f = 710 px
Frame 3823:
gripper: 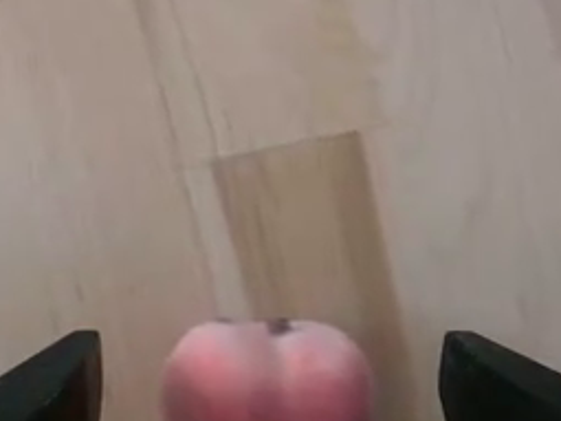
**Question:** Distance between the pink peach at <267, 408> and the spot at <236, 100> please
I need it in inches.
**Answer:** 2.5

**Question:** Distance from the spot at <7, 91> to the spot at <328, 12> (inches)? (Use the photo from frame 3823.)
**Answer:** 2.7

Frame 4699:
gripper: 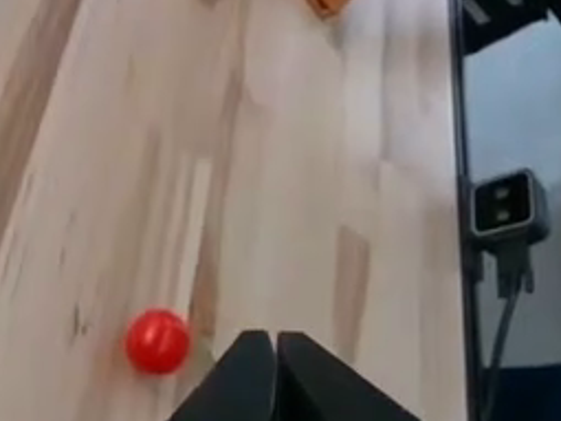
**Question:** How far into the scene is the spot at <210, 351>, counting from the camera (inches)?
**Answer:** 11.9

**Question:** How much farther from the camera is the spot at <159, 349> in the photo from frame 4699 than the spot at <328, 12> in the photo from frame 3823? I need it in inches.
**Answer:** 4.4

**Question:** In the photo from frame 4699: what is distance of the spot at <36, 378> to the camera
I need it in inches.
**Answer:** 9.3

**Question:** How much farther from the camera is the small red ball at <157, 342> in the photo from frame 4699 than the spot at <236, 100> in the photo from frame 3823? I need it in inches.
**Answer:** 4.8

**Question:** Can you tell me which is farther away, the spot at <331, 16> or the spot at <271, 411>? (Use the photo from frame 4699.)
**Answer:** spot at <331, 16>

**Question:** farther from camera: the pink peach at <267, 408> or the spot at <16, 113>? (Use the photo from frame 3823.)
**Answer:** spot at <16, 113>

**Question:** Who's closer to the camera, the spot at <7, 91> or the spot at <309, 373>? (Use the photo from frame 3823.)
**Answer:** spot at <309, 373>

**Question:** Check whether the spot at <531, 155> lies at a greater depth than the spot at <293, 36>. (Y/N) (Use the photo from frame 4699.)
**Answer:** Y

